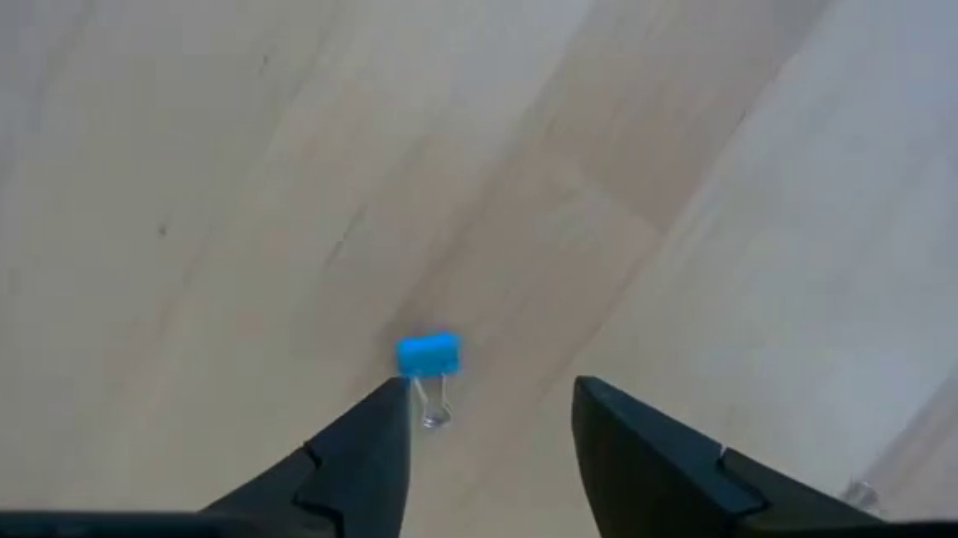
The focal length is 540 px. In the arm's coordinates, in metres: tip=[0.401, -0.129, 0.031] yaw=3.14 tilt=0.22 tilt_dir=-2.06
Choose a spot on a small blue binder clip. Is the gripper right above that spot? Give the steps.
Small blue binder clip: at (427, 356)
Where the gripper would land: (455, 364)
Error right in the image ≈ -0.007 m
Error up in the image ≈ 0.003 m
Image right, in the arm's axes = (cos(yaw), sin(yaw)) = (cos(3.14), sin(3.14)) = (-1.000, 0.002)
Image up, in the arm's axes = (-sin(yaw), cos(yaw)) = (-0.002, -1.000)
Move = error right × image right + error up × image up = -0.007 × (-1.000, 0.002) + 0.003 × (-0.002, -1.000) = (0.007, -0.003) m
New position = tip + move = (0.401, -0.129) + (0.007, -0.003) = (0.408, -0.132) m
Length of the move = √(0.007² + (-0.003)²) = 0.008 m
Lined up (within 0.02 m)? 0.008 < 0.02, so yes
